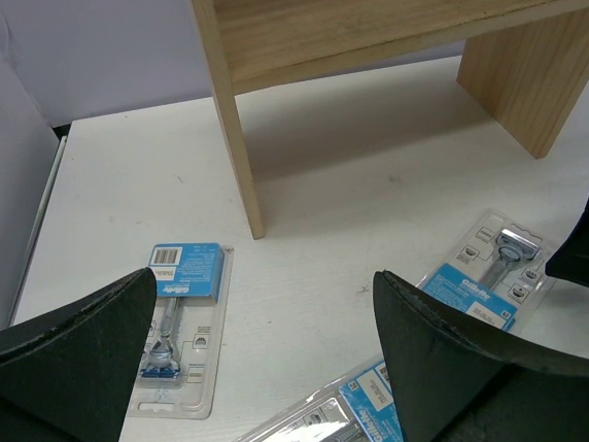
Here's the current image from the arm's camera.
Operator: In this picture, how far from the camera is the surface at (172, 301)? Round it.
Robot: The surface at (172, 301) sits about 43 centimeters away.
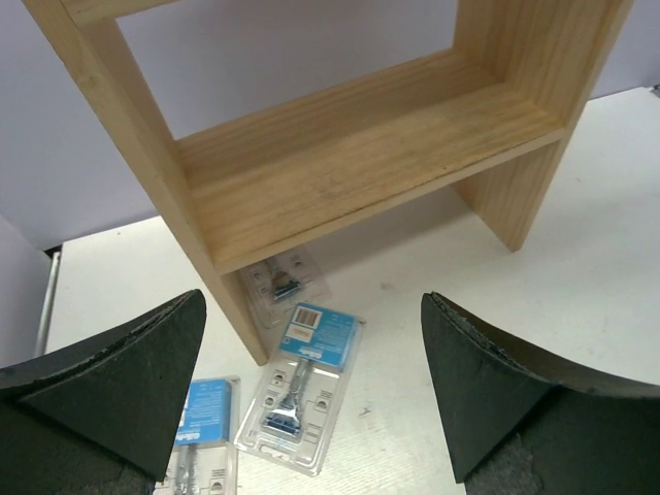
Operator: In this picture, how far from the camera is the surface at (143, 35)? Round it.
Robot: The surface at (143, 35) sits about 48 centimeters away.
